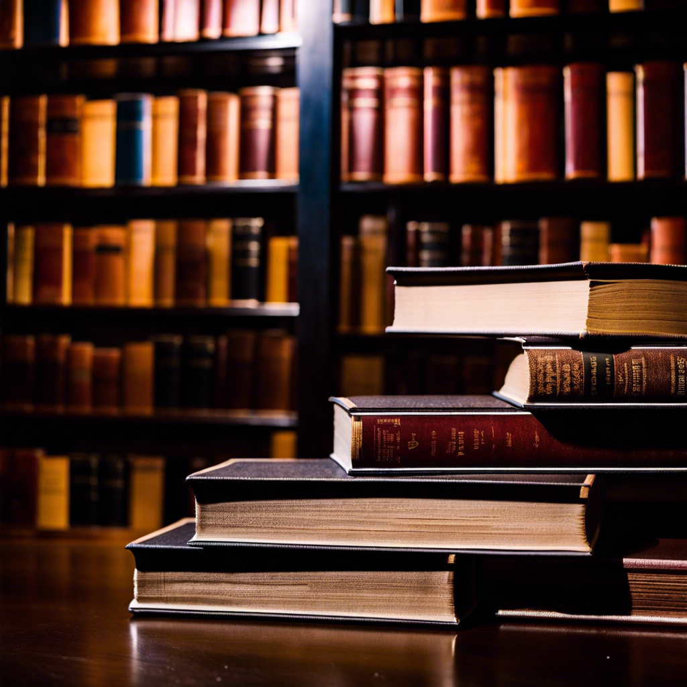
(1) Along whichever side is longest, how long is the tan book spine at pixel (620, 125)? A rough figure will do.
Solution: 0.2 metres
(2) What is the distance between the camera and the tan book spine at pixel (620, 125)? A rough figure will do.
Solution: 2.4 metres
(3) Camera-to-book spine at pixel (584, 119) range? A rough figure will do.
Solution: 2.4 metres
